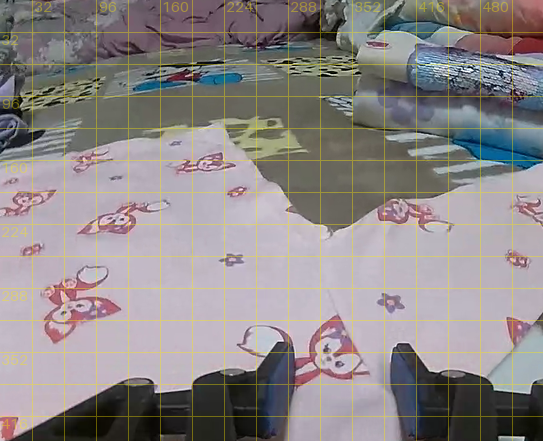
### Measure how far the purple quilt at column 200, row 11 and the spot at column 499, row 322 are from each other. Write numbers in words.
One hundred forty-seven centimetres.

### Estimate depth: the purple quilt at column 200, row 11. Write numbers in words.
One hundred thirty-seven centimetres.

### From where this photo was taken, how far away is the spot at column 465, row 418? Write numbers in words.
Seven centimetres.

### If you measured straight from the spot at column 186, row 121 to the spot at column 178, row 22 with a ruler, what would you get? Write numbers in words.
One hundred four centimetres.

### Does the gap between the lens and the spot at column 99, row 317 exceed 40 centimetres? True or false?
False.

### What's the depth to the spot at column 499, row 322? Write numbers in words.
Seventeen centimetres.

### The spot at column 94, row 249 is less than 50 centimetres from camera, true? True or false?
True.

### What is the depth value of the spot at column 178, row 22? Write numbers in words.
One hundred thirty-two centimetres.

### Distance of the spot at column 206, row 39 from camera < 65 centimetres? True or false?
False.

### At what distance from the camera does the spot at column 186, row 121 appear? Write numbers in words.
Forty-six centimetres.

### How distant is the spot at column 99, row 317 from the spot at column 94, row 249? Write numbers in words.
Six centimetres.

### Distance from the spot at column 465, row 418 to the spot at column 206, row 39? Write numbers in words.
One hundred forty centimetres.

